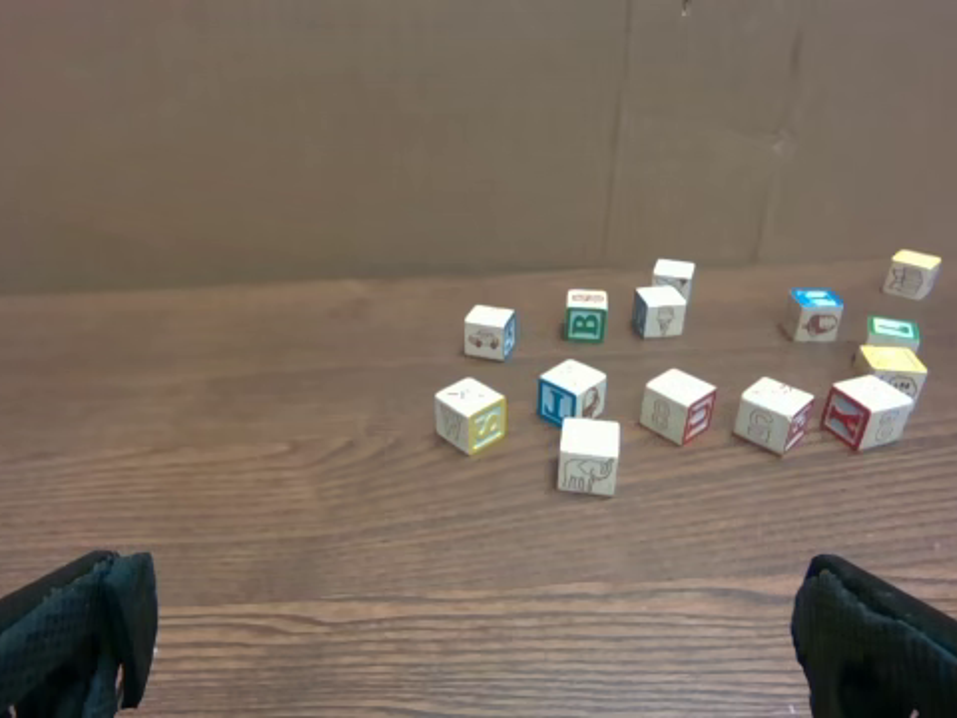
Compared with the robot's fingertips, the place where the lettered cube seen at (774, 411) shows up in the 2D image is higher.
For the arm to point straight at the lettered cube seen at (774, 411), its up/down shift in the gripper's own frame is 11.5 cm down.
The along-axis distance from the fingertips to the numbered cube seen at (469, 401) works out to 26.0 cm.
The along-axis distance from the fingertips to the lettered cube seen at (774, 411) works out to 24.5 cm.
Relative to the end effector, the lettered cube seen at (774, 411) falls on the right.
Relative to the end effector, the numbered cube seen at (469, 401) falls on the right.
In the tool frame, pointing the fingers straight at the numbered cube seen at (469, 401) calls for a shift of 1.1 cm right and 11.7 cm down.
